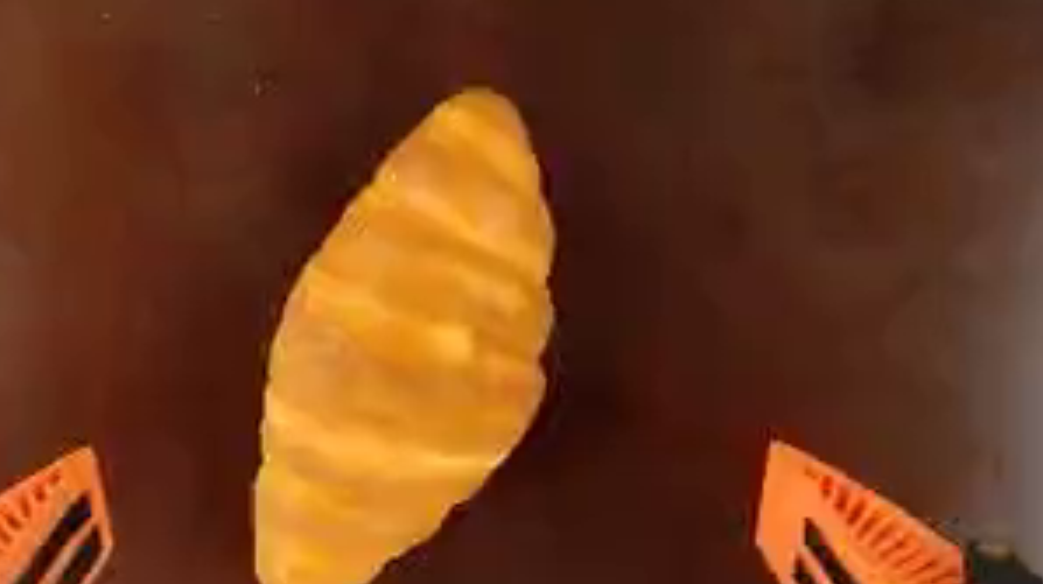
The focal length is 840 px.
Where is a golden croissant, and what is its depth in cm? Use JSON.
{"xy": [411, 337], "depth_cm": 19.6}
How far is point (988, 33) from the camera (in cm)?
22.3
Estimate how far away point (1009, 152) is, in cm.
22.6
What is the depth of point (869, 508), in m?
0.15
